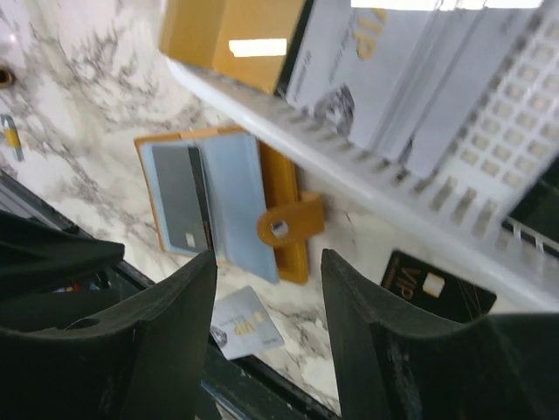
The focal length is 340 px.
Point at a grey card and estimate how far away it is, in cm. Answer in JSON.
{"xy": [243, 330], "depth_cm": 29.1}
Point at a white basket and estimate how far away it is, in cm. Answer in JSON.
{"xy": [455, 210], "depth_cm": 14.4}
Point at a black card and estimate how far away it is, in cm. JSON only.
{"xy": [441, 293], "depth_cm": 17.9}
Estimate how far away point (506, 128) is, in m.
0.140
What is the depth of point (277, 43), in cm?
17.0
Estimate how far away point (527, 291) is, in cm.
11.8
